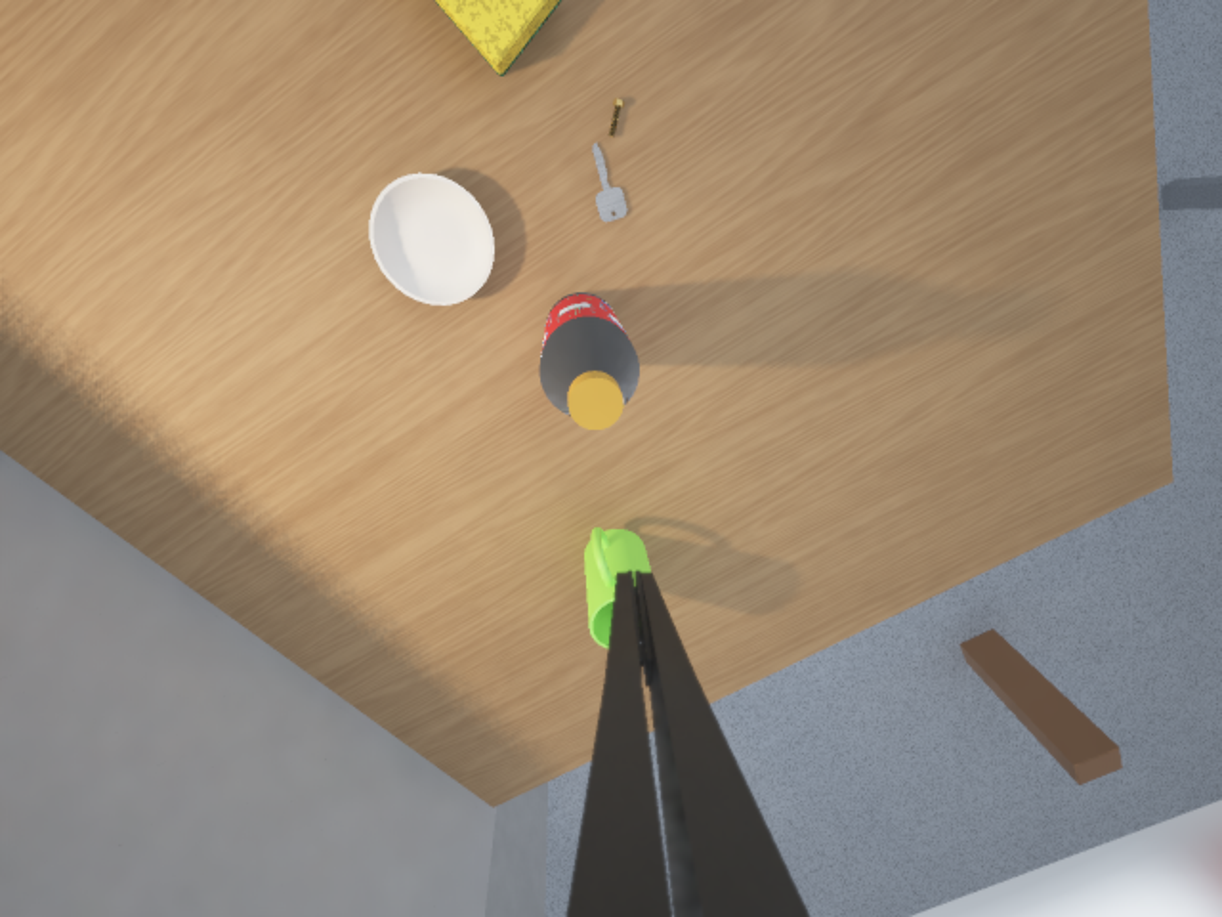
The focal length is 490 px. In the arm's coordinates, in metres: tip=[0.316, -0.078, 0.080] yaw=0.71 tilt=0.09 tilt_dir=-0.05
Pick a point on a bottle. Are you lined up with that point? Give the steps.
Bottle: at (587, 356)
Where the gripper would land: (597, 404)
Gap right in the picture ≈ -0.004 m
Gap up in the picture ≈ 0.018 m
Picture right, in the arm's axes = (cos(yaw), sin(yaw)) = (cos(0.71), sin(0.71)) = (0.758, 0.652)
Picture up, in the arm's axes = (-sin(yaw), cos(yaw)) = (-0.652, 0.758)
Move = gap right * picture right + gap up * picture up = -0.004 * (0.758, 0.652) + 0.018 * (-0.652, 0.758) = (-0.015, 0.011) m
Goal = tip + move = (0.316, -0.078) + (-0.015, 0.011) = (0.301, -0.067) m
Distance to move = sqrt((-0.015)^2 + 0.011^2) = 0.019 m
Lined up (within 0.02 m)? 0.019 < 0.02, so yes
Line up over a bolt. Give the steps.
Bolt: at (615, 115)
Where the gripper would land: (597, 404)
Gap right in the picture ≈ 0.027 m
Gap up in the picture ≈ 0.162 m
Picture right, in the arm's axes = (cos(yaw), sin(yaw)) = (cos(0.71), sin(0.71)) = (0.758, 0.652)
Picture up, in the arm's axes = (-sin(yaw), cos(yaw)) = (-0.652, 0.758)
Move = gap right * picture right + gap up * picture up = 0.027 * (0.758, 0.652) + 0.162 * (-0.652, 0.758) = (-0.085, 0.140) m
Goal = tip + move = (0.316, -0.078) + (-0.085, 0.140) = (0.231, 0.062) m
Distance to move = sqrt((-0.085)^2 + 0.140^2) = 0.164 m
Lined up already (within 0.02 m)? 0.164 >= 0.02, so no
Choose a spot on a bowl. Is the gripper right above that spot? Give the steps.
Bowl: at (432, 239)
Where the gripper would land: (597, 404)
Gap right in the picture ≈ -0.122 m
Gap up in the picture ≈ 0.074 m
Picture right, in the arm's axes = (cos(yaw), sin(yaw)) = (cos(0.71), sin(0.71)) = (0.758, 0.652)
Picture up, in the arm's axes = (-sin(yaw), cos(yaw)) = (-0.652, 0.758)
Move = gap right * picture right + gap up * picture up = -0.122 * (0.758, 0.652) + 0.074 * (-0.652, 0.758) = (-0.141, -0.023) m
Goal = tip + move = (0.316, -0.078) + (-0.141, -0.023) = (0.175, -0.101) m
Distance to move = sqrt((-0.141)^2 + (-0.023)^2) = 0.143 m
Lined up (within 0.02 m)? 0.143 >= 0.02, so no
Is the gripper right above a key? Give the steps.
Key: at (608, 195)
Where the gripper would land: (597, 404)
Gap right in the picture ≈ 0.022 m
Gap up in the picture ≈ 0.108 m
Picture right, in the arm's axes = (cos(yaw), sin(yaw)) = (cos(0.71), sin(0.71)) = (0.758, 0.652)
Picture up, in the arm's axes = (-sin(yaw), cos(yaw)) = (-0.652, 0.758)
Move = gap right * picture right + gap up * picture up = 0.022 * (0.758, 0.652) + 0.108 * (-0.652, 0.758) = (-0.054, 0.096) m
Goal = tip + move = (0.316, -0.078) + (-0.054, 0.096) = (0.262, 0.018) m
Distance to move = sqrt((-0.054)^2 + 0.096^2) = 0.110 m
Lined up (within 0.02 m)? 0.110 >= 0.02, so no
